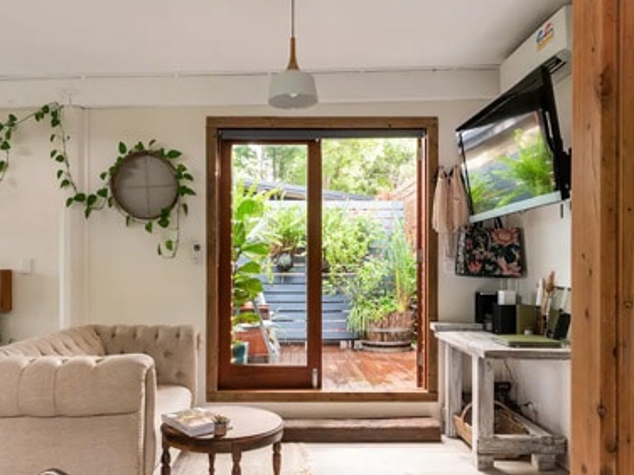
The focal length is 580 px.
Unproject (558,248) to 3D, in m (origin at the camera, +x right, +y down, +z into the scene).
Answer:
(1.49, 0.07, 3.65)

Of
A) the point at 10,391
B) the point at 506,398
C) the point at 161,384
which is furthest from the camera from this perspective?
the point at 506,398

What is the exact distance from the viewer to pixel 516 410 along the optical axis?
4160 mm

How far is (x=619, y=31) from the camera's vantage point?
1480 mm

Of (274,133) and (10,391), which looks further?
(274,133)

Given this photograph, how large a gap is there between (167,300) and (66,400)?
220cm

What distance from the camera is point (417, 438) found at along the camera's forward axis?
13.4 ft

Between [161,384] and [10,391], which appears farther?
[161,384]

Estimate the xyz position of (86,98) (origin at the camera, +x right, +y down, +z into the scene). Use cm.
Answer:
(-176, -105, 447)

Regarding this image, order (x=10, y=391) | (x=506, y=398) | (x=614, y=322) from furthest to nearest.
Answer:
(x=506, y=398), (x=10, y=391), (x=614, y=322)

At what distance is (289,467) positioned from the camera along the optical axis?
11.5 feet

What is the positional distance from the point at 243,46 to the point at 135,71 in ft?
3.18

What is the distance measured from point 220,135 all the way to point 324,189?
911mm

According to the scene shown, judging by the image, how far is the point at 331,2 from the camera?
10.9 feet

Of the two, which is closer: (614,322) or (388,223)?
(614,322)

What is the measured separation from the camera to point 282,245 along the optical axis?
4614mm

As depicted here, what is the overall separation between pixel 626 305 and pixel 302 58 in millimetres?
3179

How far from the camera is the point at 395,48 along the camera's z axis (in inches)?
158

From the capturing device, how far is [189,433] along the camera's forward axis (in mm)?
2425

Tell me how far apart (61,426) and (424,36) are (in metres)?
3.08

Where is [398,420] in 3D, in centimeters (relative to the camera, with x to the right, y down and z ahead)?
(61, 137, 429)

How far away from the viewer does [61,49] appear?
156 inches

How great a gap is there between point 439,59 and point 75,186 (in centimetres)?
286
